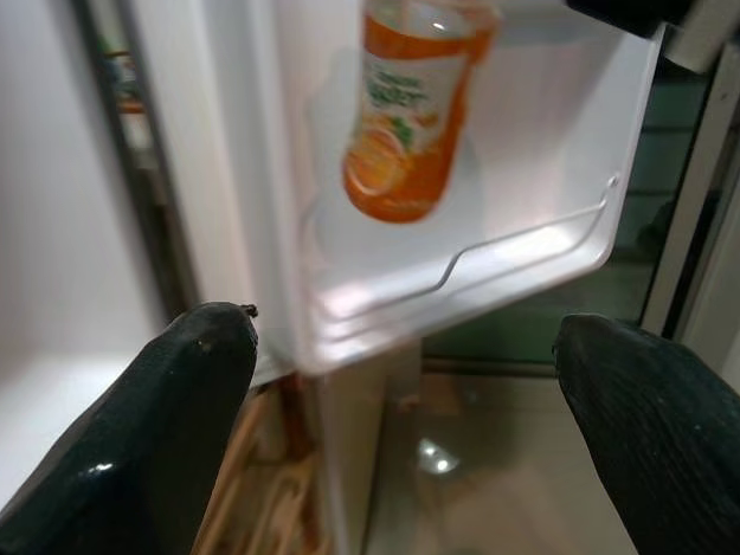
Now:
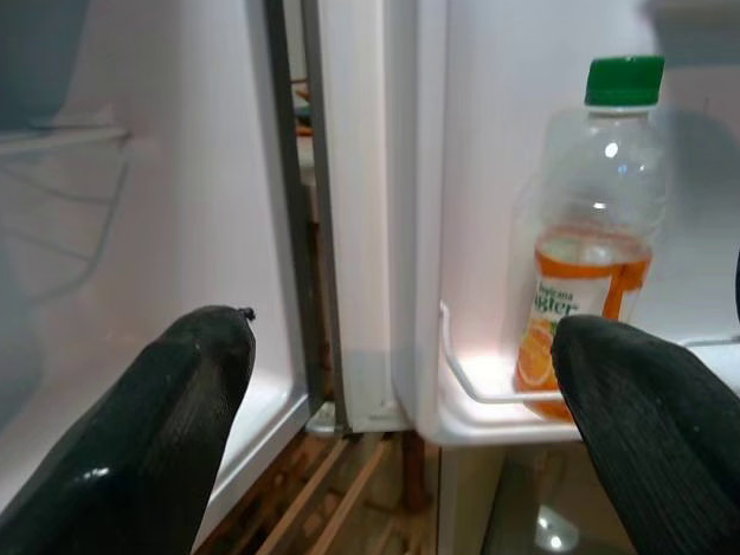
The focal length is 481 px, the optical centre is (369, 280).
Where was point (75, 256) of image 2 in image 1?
out of view
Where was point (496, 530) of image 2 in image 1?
[383, 463]
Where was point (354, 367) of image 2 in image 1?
hidden
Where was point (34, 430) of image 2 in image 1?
out of view
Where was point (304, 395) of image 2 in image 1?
hidden
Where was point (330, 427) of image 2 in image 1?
hidden
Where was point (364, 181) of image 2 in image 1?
[200, 162]
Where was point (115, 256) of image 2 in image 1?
out of view
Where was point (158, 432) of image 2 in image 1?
on the gripper
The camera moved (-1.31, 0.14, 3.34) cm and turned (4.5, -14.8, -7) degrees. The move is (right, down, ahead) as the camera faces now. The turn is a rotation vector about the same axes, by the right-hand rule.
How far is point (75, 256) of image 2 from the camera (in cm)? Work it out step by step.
Same point in image 1: out of view, so can't triangulate
Estimated depth ≈ 38.1 cm
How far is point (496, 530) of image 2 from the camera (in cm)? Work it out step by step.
Same point in image 1: (383, 463)
Lens distortion: small
Without the rotation = (383, 463) rotated by (-4.5, 14.8, 7) degrees = (487, 524)
Disparity in x = 487 - 496 = -9 px, too small to triangulate
Estimated depth ≈ 95.3 cm
